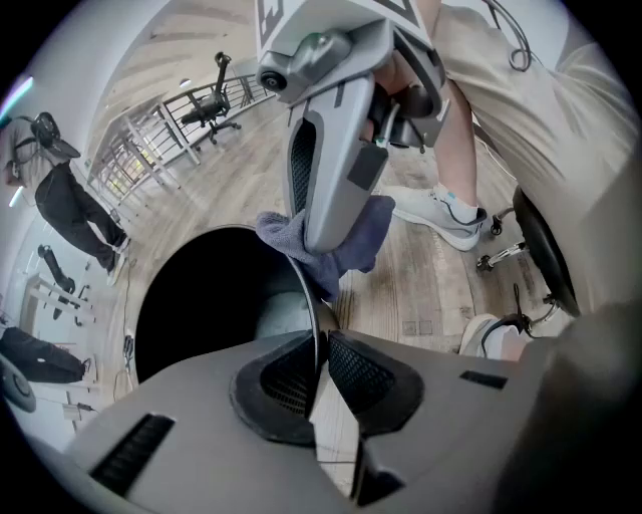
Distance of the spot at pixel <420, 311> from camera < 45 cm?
Yes.
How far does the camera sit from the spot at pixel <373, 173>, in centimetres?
Roughly 6.9 cm.
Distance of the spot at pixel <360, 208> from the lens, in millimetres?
Somewhere near 83 mm.
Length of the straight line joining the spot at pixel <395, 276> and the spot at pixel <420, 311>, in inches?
Around 3.8 in.
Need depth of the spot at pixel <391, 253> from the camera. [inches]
14.2 in, roughly.
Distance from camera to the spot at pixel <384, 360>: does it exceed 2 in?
Yes.
